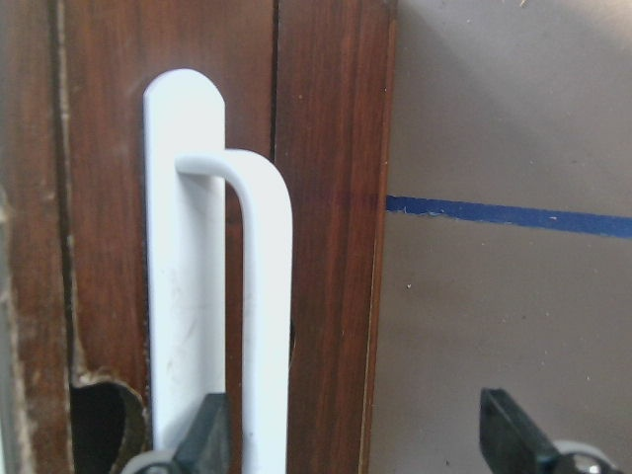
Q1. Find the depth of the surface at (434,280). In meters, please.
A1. about 0.266 m

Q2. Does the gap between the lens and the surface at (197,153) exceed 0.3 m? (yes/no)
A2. no

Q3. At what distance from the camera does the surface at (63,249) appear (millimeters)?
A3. about 108 mm

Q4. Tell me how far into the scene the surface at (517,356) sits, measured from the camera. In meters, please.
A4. about 0.246 m

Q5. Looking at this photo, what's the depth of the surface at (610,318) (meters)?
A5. about 0.222 m

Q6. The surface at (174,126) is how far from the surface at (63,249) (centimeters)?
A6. about 4.3 cm

